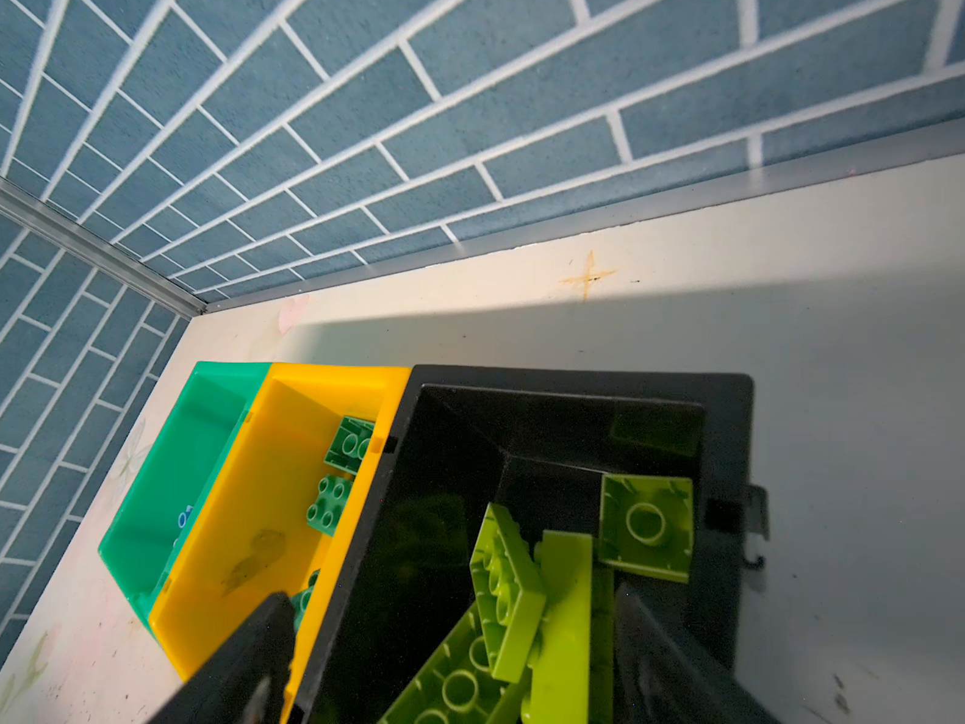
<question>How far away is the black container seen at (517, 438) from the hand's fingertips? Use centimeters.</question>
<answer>10.6 centimeters</answer>
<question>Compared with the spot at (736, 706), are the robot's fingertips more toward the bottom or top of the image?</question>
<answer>top</answer>
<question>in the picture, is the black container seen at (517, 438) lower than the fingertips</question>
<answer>no</answer>
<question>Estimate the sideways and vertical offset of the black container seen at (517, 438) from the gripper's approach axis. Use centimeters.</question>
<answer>right 3.4 centimeters; down 2.3 centimeters</answer>
